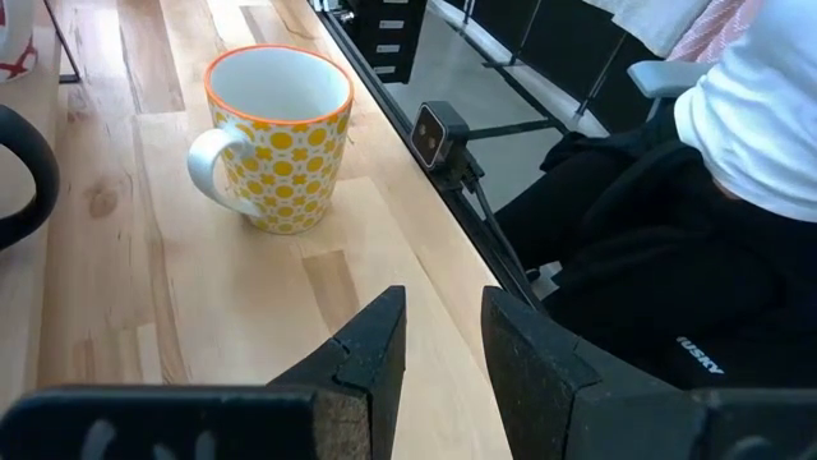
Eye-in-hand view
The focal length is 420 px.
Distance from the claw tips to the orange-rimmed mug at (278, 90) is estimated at 226 millimetres.
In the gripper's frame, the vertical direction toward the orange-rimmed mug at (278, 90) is up.
